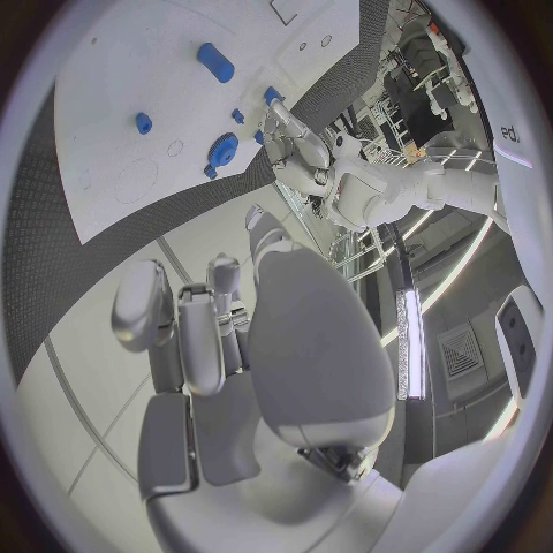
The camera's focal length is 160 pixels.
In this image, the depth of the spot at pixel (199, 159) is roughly 8.9 inches.
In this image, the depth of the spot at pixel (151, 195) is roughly 7.6 inches.
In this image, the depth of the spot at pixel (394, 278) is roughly 88.7 inches.
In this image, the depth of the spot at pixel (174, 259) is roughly 36.6 inches.
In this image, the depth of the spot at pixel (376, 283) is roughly 97.1 inches.
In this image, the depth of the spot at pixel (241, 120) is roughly 7.5 inches.
